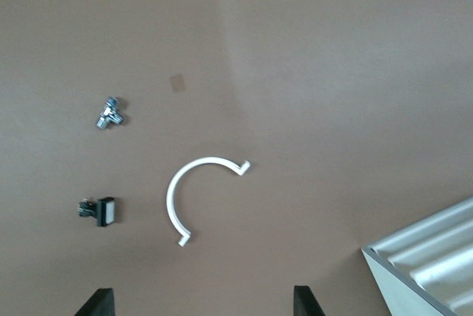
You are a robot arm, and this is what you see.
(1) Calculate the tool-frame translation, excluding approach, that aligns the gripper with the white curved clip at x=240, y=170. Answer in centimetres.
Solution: It's 3.8 cm right and 4.2 cm up.
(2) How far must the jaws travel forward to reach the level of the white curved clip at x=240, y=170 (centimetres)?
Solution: 38.9 cm forward.
